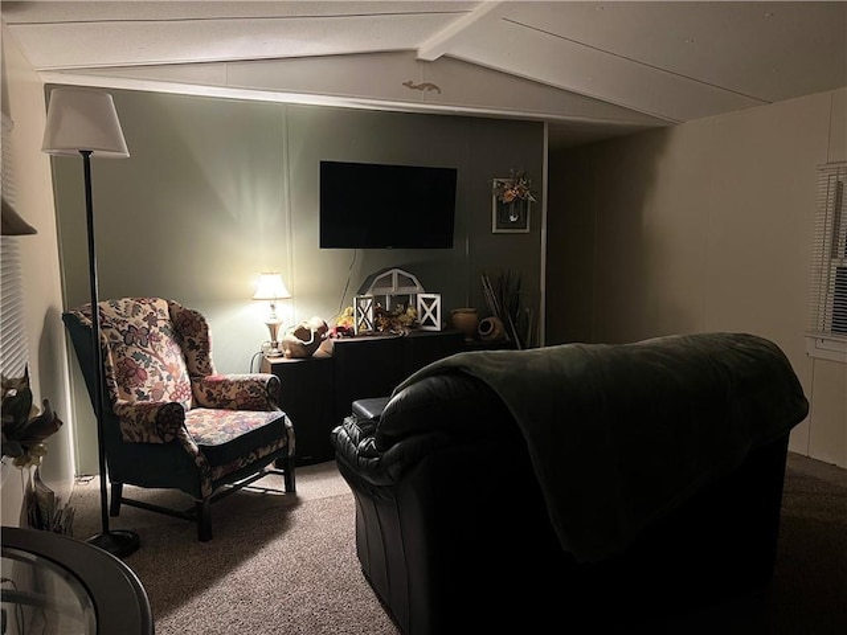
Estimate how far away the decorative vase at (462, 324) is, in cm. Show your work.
Opposite edges: (467, 307), (467, 338)
Actual size ~ 22.2 cm
Apparent size = 338 - 307 = 31 px
Focal length ~ 630 px
Distance from the camera = focal length * actual size / apparent size = 630 * 22.2 / 31 = 451.2 cm
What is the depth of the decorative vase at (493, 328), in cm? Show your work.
Opposite edges: (477, 330), (505, 330)
Actual size ~ 20.7 cm
Apparent size = 505 - 477 = 28 px
Distance from the camera = focal length * actual size / apparent size = 630 * 20.7 / 28 = 465.8 cm
